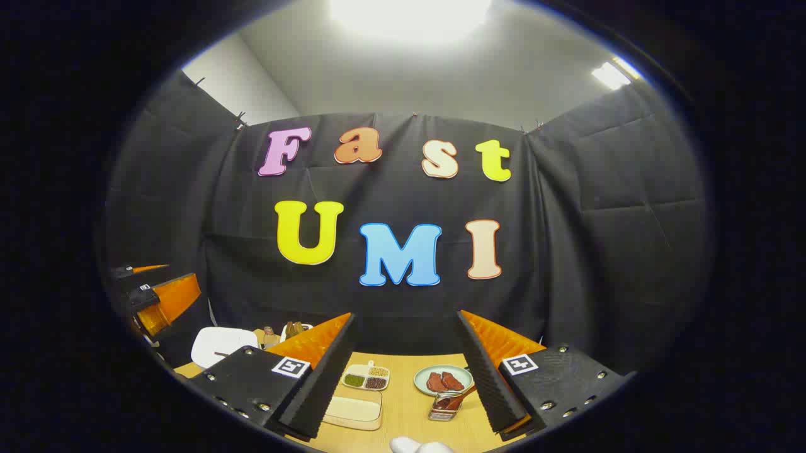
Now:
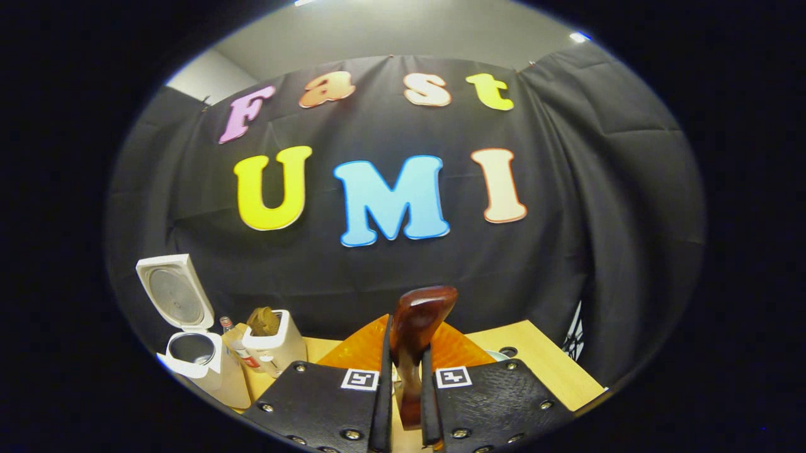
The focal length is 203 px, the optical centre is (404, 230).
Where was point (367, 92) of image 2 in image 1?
[391, 155]
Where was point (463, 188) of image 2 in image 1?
[455, 251]
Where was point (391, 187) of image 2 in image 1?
[401, 247]
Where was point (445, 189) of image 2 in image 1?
[441, 251]
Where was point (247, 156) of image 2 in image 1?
[286, 197]
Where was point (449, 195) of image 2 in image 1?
[443, 256]
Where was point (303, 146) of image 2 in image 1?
[336, 202]
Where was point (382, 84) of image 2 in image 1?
[405, 148]
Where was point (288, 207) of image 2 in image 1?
[320, 249]
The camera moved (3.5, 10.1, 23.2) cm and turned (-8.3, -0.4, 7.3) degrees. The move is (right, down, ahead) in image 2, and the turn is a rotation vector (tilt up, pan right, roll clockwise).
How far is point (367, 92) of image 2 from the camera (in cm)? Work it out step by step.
In image 1: (391, 155)
Lens distortion: too large to triangulate
Estimated depth ≈ 58.3 cm
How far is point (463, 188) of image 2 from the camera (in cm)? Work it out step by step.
In image 1: (455, 251)
Lens distortion: too large to triangulate
Estimated depth ≈ 61.8 cm
